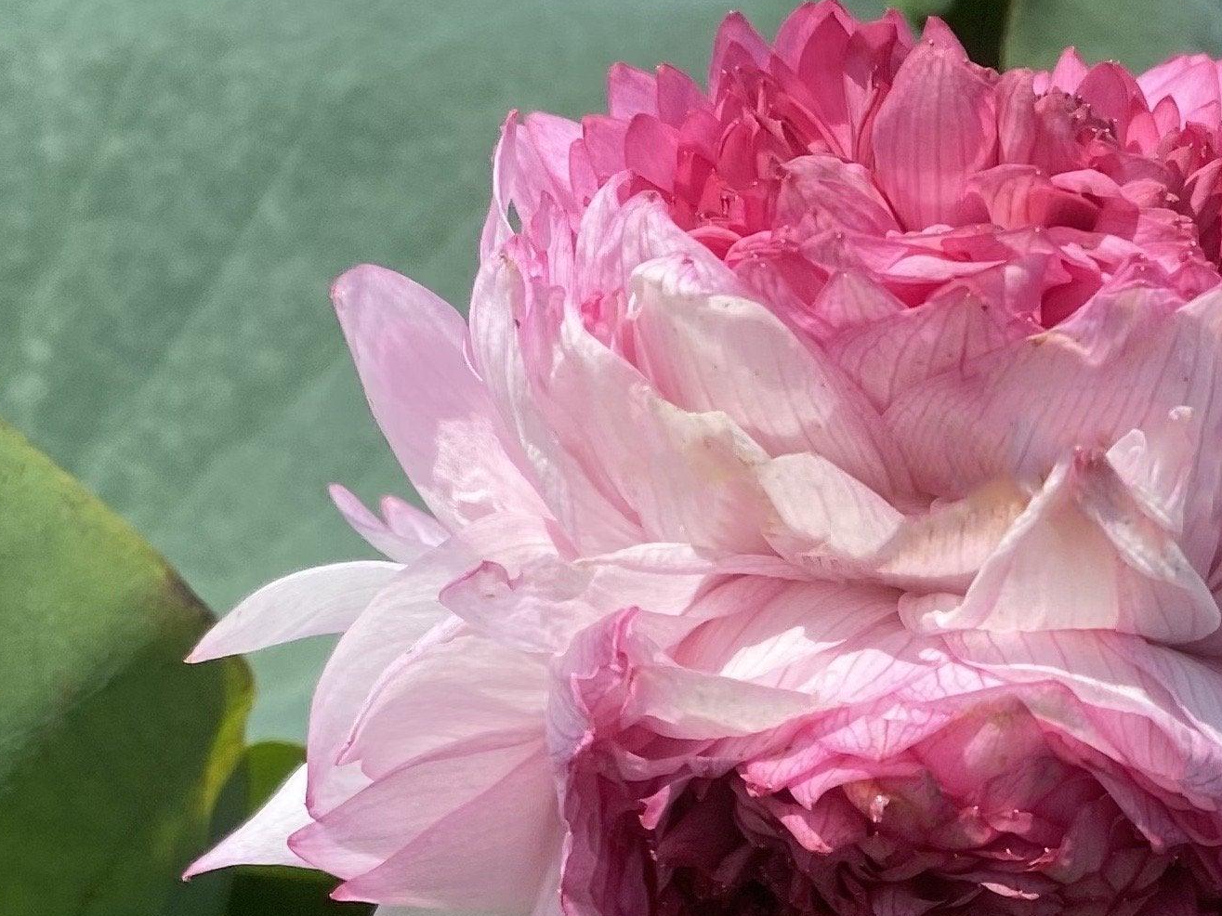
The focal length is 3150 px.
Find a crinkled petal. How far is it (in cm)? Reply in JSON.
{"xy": [1084, 567], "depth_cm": 35.3}
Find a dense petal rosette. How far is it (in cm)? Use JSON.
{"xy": [983, 665], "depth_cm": 35.1}
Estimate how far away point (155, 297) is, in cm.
54.3
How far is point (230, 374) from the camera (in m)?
0.55
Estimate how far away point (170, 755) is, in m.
0.45
